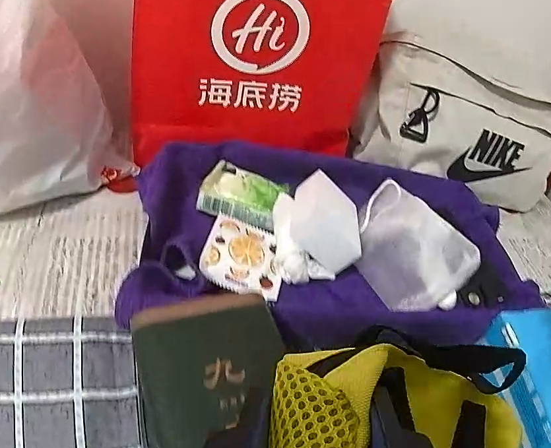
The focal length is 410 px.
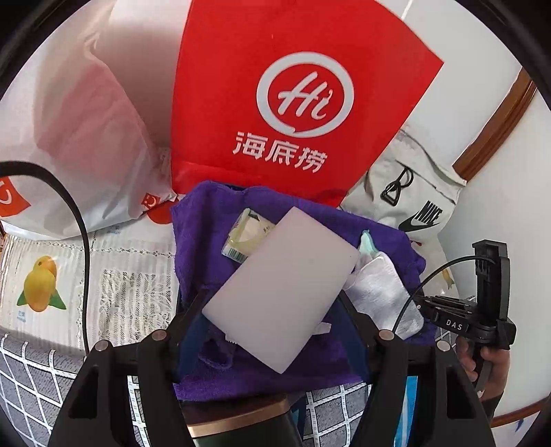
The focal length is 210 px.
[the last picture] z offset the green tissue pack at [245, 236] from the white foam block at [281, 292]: 10.2 centimeters
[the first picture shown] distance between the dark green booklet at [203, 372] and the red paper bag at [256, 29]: 28.6 centimeters
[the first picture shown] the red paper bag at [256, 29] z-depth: 33.2 centimeters
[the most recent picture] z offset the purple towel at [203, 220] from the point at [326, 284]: 9.7 centimeters
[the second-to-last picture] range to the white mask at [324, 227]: 30.6 centimeters
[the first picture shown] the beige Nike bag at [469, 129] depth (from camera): 42.6 centimeters
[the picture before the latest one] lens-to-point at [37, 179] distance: 30.9 centimeters
